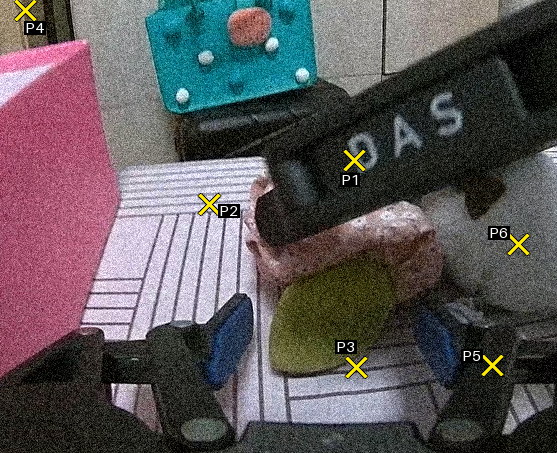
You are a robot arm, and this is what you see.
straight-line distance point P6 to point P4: 113 centimetres
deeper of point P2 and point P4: point P4
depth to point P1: 7 centimetres
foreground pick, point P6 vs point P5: point P5
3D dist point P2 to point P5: 23 centimetres
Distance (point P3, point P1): 12 centimetres
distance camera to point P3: 17 centimetres
